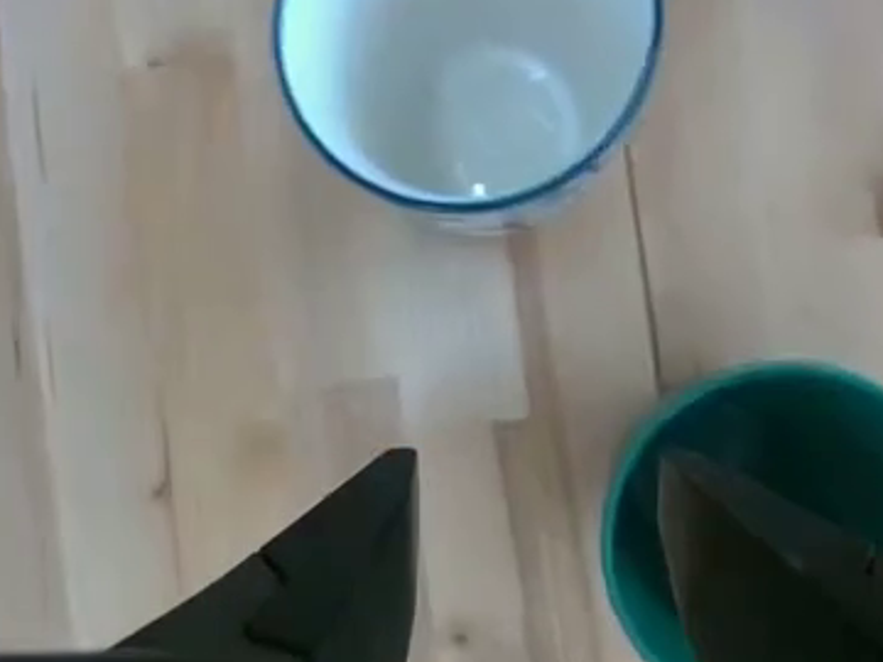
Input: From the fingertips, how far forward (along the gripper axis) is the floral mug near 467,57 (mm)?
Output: Around 197 millimeters forward.
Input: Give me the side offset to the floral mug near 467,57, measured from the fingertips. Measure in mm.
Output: Estimate: 17 millimeters left.
